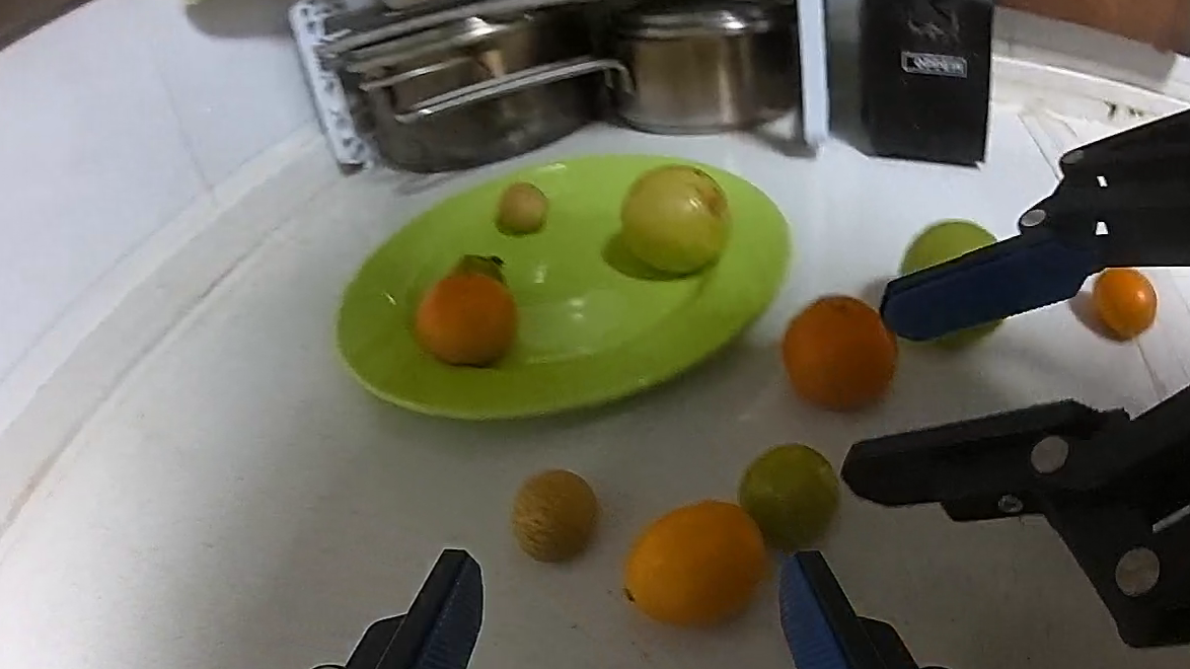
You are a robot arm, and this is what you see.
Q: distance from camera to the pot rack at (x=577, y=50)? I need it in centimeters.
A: 42.6 cm.
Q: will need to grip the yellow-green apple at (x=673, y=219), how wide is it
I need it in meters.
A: 0.048 m.
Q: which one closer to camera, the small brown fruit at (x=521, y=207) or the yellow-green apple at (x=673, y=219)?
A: The yellow-green apple.
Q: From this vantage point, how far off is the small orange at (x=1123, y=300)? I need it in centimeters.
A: 20.9 cm.
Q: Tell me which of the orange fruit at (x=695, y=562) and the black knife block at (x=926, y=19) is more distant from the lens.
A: The black knife block.
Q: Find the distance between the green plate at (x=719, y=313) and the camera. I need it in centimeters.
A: 24.3 cm.
